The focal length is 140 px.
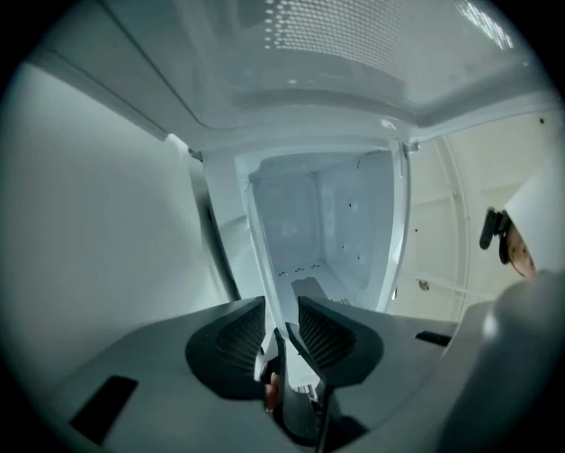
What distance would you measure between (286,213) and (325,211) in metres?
0.106

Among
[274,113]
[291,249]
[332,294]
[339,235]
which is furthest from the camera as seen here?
[291,249]

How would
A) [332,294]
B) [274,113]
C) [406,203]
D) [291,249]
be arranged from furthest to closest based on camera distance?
[291,249]
[332,294]
[406,203]
[274,113]

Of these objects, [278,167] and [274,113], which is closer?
[274,113]

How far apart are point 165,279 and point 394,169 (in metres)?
0.237

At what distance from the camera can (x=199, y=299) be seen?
9.9 cm

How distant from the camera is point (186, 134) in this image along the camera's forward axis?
0.206ft

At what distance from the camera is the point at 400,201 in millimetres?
136

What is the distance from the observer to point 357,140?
11.1cm

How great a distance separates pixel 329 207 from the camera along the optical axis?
33.7cm

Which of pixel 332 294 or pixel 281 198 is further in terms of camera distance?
pixel 281 198

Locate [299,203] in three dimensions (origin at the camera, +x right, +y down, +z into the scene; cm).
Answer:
(4.6, -6.2, 36.8)

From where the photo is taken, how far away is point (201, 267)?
0.379 ft

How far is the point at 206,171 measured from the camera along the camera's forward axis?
10.6 cm

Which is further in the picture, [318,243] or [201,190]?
[318,243]

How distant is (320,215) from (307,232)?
63 mm

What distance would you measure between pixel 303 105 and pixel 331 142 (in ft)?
0.193

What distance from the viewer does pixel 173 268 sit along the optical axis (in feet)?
0.257

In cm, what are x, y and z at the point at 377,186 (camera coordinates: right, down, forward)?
(12.7, -5.4, 15.6)

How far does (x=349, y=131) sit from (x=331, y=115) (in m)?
0.032

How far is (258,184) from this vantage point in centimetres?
34.0

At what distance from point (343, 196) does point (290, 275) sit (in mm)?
256

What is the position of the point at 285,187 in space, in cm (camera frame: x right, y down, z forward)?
(0.8, -10.3, 35.2)
